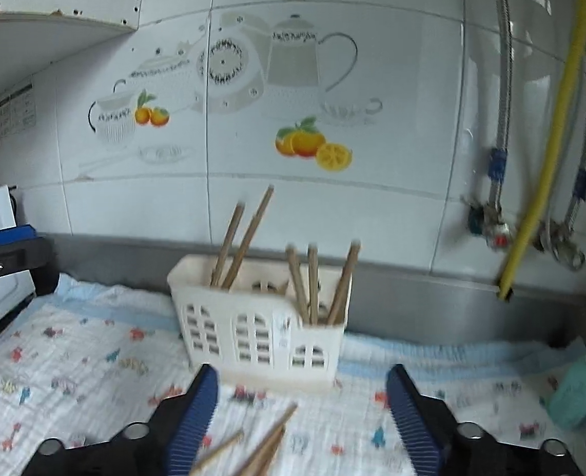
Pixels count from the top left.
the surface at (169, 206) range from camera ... 18.5 inches
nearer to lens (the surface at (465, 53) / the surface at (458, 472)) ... The surface at (458, 472)
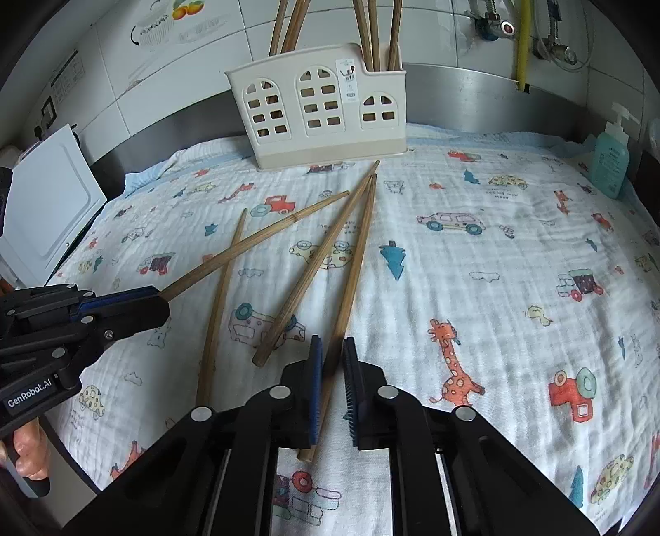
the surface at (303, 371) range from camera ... 3.7 inches
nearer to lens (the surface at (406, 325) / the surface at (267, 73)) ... The surface at (406, 325)
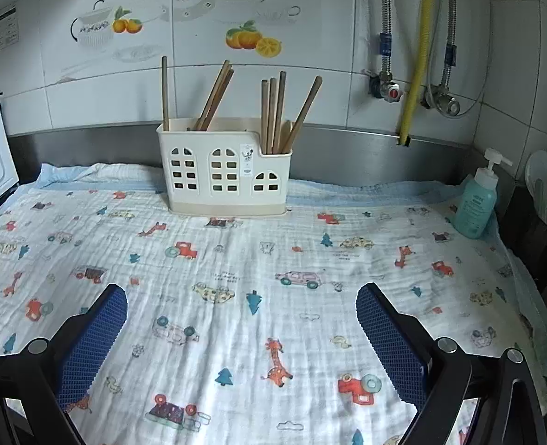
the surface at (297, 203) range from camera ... 19.4 inches
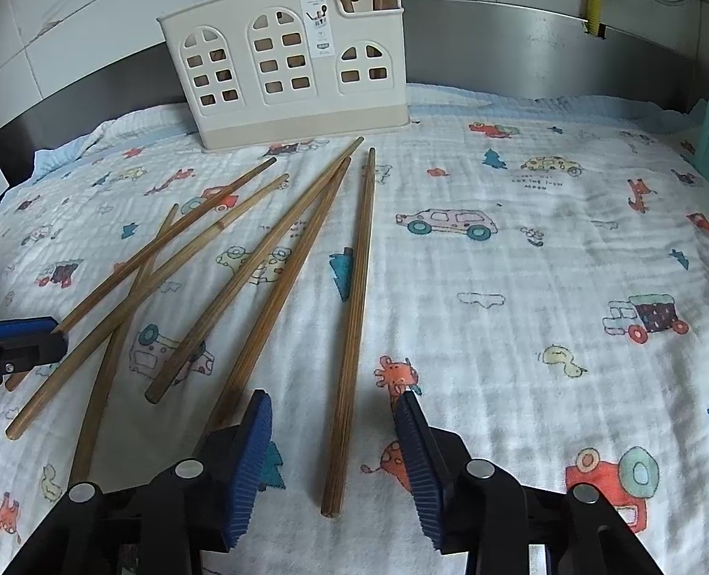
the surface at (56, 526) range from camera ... 1.7 inches
